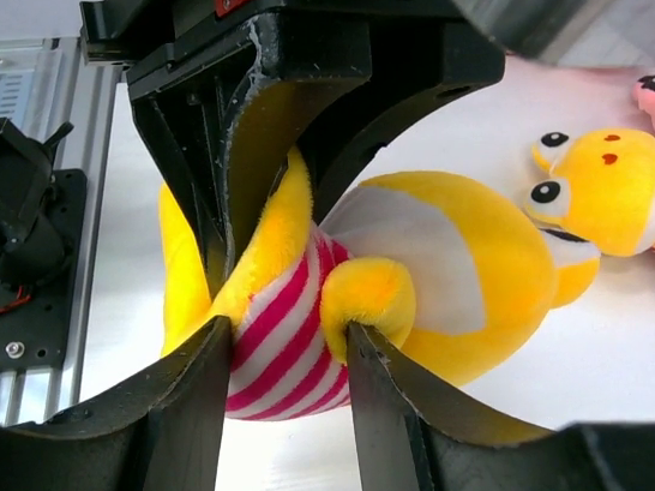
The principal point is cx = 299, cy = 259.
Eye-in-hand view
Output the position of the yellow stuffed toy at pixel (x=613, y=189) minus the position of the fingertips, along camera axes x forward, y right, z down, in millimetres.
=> (220, 253, -76)
